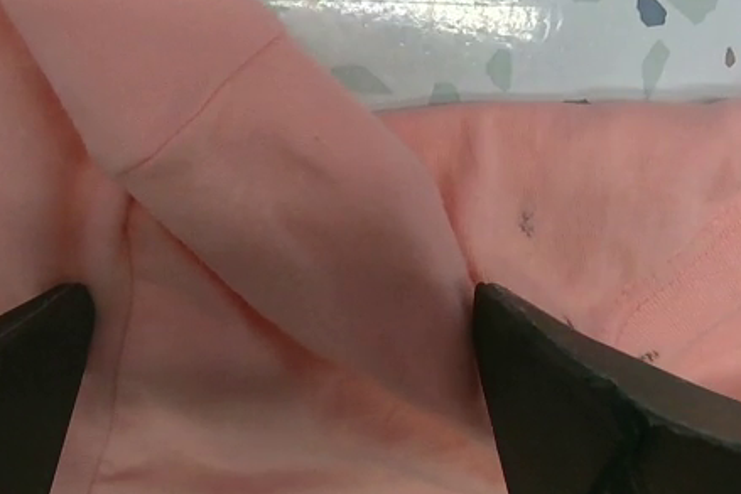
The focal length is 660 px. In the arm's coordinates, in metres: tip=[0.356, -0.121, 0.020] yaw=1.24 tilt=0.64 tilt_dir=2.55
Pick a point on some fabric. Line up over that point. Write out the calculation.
Fabric: pixel (21, 98)
Where the gripper would land: (278, 297)
Offset right in the picture ≈ -0.052 m
Offset up in the picture ≈ 0.044 m
Picture right, in the arm's axes = (cos(yaw), sin(yaw)) = (cos(1.24), sin(1.24)) = (0.325, 0.946)
Picture up, in the arm's axes = (-sin(yaw), cos(yaw)) = (-0.946, 0.325)
Move = offset right × picture right + offset up × picture up = -0.052 × (0.325, 0.946) + 0.044 × (-0.946, 0.325) = (-0.059, -0.035) m
New position = tip + move = (0.356, -0.121) + (-0.059, -0.035) = (0.297, -0.156) m
Distance to move = √((-0.059)² + (-0.035)²) = 0.069 m
Lined up before moving (within 0.02 m)? 0.069 ≥ 0.02, so no
